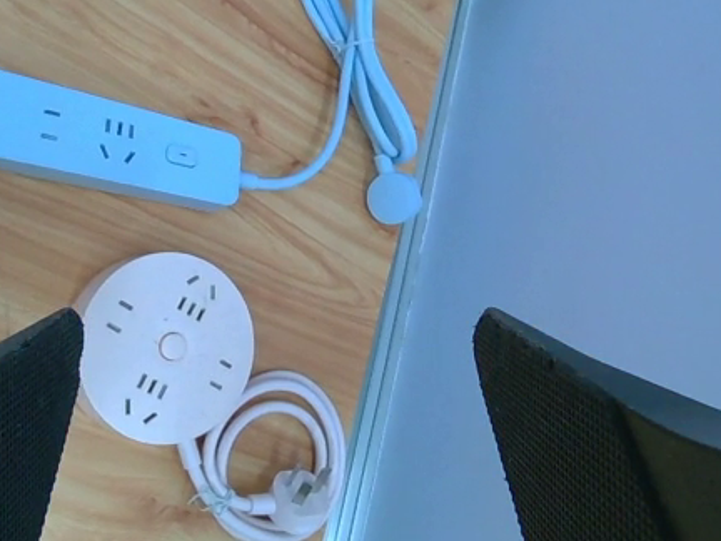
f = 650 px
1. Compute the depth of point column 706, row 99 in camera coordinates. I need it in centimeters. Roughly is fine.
Somewhere near 41 cm.
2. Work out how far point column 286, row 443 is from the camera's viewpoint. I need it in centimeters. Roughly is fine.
It's 41 cm away.
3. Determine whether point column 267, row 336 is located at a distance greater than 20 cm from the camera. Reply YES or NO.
YES.
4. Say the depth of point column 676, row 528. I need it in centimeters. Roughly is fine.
Approximately 8 cm.
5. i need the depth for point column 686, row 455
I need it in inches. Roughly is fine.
About 3 in.
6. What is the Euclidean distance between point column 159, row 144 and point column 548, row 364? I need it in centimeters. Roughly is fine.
It's about 28 cm.
